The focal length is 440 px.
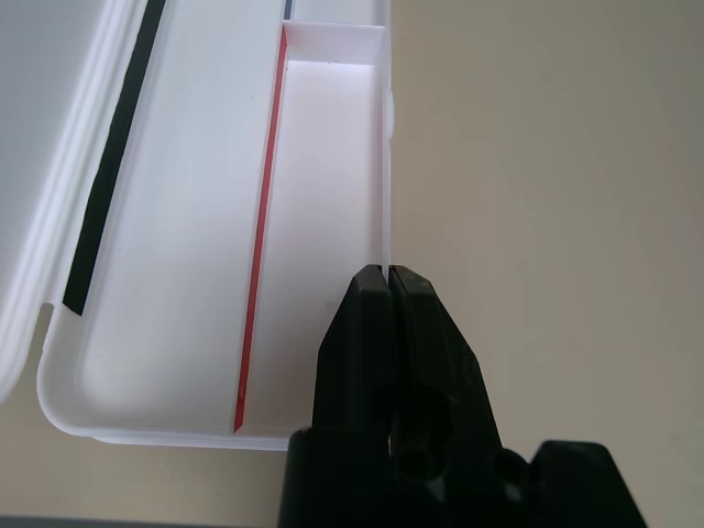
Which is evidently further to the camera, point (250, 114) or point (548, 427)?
point (250, 114)

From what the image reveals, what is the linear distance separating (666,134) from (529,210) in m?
0.057

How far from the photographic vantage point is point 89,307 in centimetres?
13.5

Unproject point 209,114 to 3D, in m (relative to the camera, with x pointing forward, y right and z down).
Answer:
(0.157, -0.051, -0.054)

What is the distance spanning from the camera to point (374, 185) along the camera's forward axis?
0.485 feet

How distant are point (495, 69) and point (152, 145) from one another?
0.436ft

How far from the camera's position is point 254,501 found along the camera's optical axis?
0.121m

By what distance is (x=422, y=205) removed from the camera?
5.92 inches

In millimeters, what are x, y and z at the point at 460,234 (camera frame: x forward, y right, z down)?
(148, 37, -10)

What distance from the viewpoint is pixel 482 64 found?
0.561 feet

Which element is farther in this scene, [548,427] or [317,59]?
[317,59]

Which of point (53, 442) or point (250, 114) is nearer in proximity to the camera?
point (53, 442)

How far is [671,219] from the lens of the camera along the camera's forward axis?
141 mm

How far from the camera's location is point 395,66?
0.553 feet

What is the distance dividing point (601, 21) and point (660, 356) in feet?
0.431

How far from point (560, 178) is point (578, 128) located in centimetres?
2.2

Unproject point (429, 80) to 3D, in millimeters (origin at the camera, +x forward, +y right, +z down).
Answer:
(168, 31, -71)

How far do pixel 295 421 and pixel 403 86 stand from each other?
126mm

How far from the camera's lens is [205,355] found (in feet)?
0.430

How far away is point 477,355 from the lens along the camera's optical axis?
134 mm

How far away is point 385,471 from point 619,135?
0.151 meters
